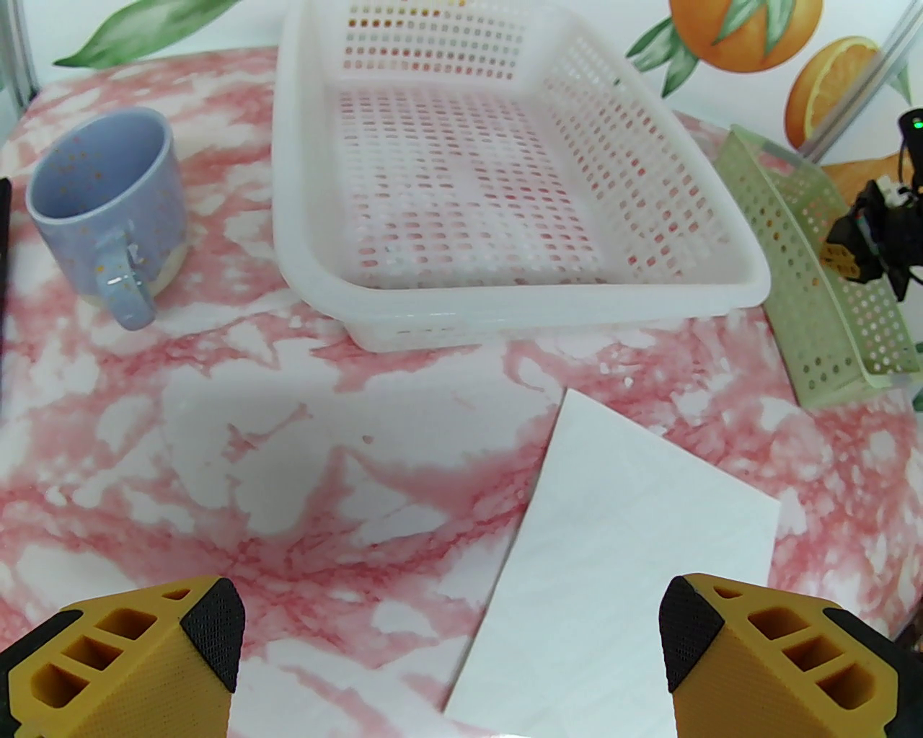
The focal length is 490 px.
The lateral and vertical move bringing the gripper in line with the blue mug is 143 mm to the left and 50 mm up.
The side-to-side move that centers the gripper on the napkin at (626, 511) is 114 mm to the right.
The approach depth from the fingertips to the blue mug is about 121 mm.
The forward distance from the fingertips along the tool axis to the napkin is 132 mm.
Only counting the approach direction, the green basket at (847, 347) is forward of the fingertip plane by 188 mm.
To reach the green basket, the hand has to go right.
